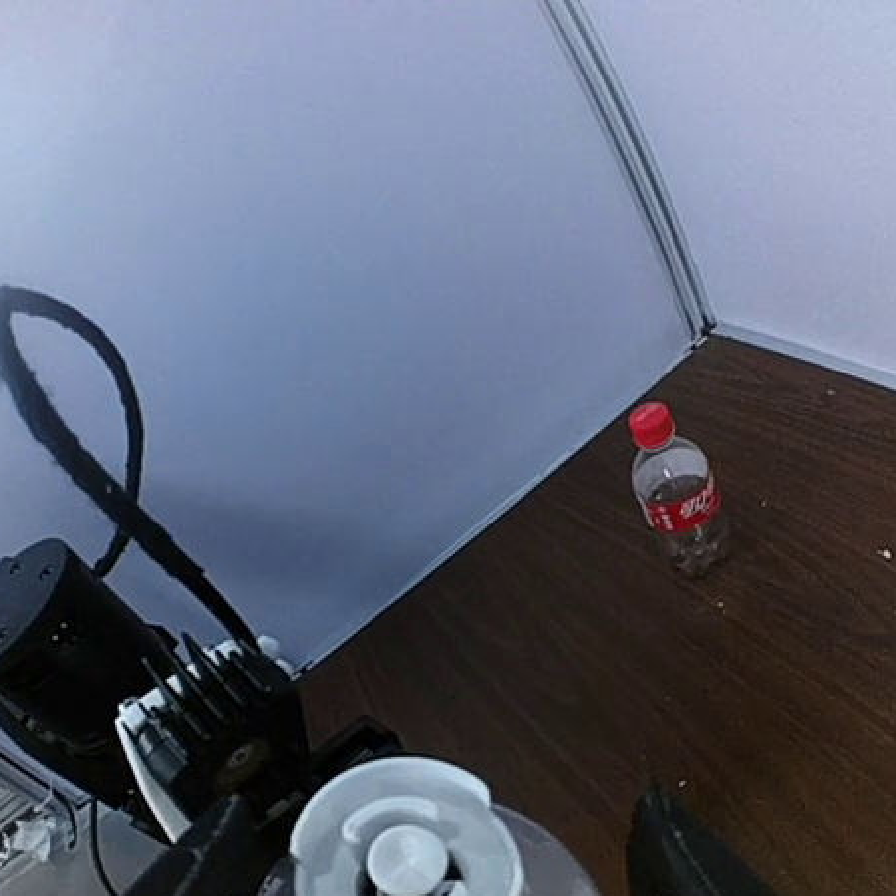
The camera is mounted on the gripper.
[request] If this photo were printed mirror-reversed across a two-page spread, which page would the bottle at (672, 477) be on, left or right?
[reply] left
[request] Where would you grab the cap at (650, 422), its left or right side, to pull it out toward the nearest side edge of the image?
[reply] right
